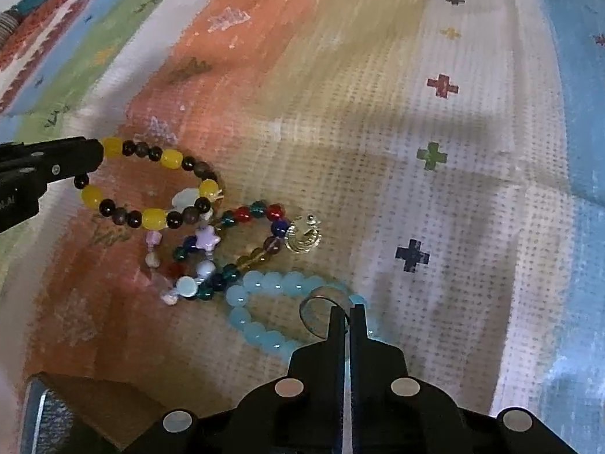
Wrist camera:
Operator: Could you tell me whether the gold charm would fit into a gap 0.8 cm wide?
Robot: no
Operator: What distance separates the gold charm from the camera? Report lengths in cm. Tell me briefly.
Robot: About 18.4 cm.
